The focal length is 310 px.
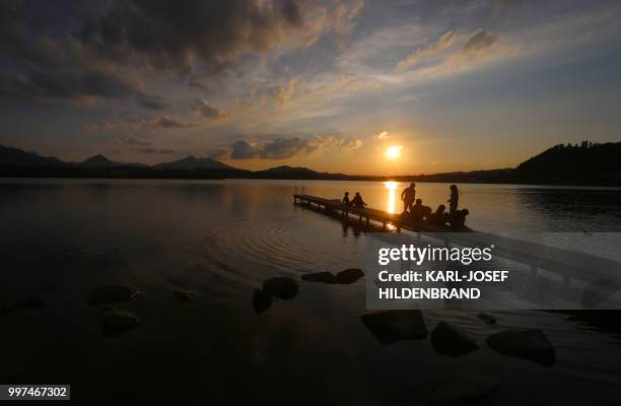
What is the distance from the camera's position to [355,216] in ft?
138

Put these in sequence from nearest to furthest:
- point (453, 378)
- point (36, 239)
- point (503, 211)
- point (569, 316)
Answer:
point (453, 378) → point (569, 316) → point (36, 239) → point (503, 211)

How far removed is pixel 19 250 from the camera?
19172 mm

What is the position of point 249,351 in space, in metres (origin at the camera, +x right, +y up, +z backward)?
(-1.70, -4.12, -8.59)

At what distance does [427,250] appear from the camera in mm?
20953

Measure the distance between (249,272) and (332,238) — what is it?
1140cm

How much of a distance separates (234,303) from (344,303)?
4.16m

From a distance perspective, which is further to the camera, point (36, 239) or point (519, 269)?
point (36, 239)

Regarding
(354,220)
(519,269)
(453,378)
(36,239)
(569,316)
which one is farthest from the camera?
(354,220)

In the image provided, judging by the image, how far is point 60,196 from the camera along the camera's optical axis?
193 feet

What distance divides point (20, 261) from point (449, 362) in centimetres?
2127

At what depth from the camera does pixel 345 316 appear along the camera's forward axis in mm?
10859

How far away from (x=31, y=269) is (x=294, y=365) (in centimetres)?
1548

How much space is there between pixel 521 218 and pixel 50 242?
5101cm

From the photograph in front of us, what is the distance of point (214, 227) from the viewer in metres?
29.1

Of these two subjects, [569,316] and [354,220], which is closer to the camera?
[569,316]

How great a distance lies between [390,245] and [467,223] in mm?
18605

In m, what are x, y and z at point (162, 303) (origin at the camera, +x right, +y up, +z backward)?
(-5.50, -3.76, -11.54)

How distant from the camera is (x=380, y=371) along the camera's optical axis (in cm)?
777

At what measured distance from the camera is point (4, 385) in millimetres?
7070

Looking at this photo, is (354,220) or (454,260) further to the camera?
(354,220)

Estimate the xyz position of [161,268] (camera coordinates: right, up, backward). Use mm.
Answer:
(-7725, -3401, -16109)

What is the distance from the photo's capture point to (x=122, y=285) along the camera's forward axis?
41.1 feet
